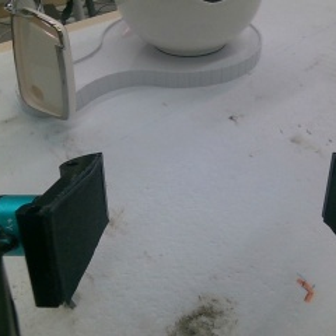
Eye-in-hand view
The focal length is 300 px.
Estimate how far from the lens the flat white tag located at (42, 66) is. Approximately 8.4 inches.
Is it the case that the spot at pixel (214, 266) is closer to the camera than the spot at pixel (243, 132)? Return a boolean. True
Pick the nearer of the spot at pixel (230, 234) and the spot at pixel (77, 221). The spot at pixel (77, 221).
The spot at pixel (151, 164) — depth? Approximately 8.2 inches.
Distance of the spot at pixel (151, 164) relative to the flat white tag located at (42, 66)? Approximately 3.9 inches.
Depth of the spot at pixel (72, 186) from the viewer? Approximately 3.3 inches.
